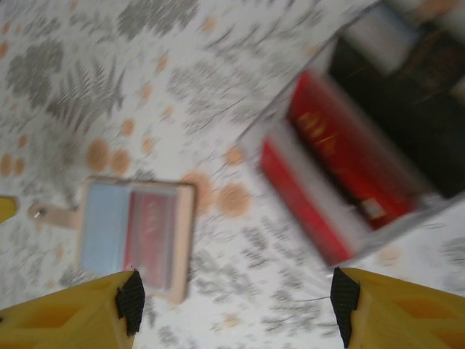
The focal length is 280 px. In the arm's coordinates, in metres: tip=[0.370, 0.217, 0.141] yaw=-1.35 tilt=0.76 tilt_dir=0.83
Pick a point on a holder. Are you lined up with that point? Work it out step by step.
Holder: pixel (138, 233)
Going straight down, the gripper lands at: (319, 247)
Offset right in the image: about -0.170 m
Offset up in the image: about 0.009 m
Image right, in the arm's axes = (cos(yaw), sin(yaw)) = (cos(-1.35), sin(-1.35)) = (0.219, -0.976)
Image up, in the arm's axes = (-sin(yaw), cos(yaw)) = (0.976, 0.219)
Move = offset right * image right + offset up * image up = -0.170 * (0.219, -0.976) + 0.009 * (0.976, 0.219) = (-0.028, 0.168) m
New position = tip + move = (0.370, 0.217) + (-0.028, 0.168) = (0.342, 0.385) m
Length of the move = sqrt((-0.028)^2 + 0.168^2) = 0.170 m
Lined up (within 0.02 m)? 0.170 >= 0.02, so no
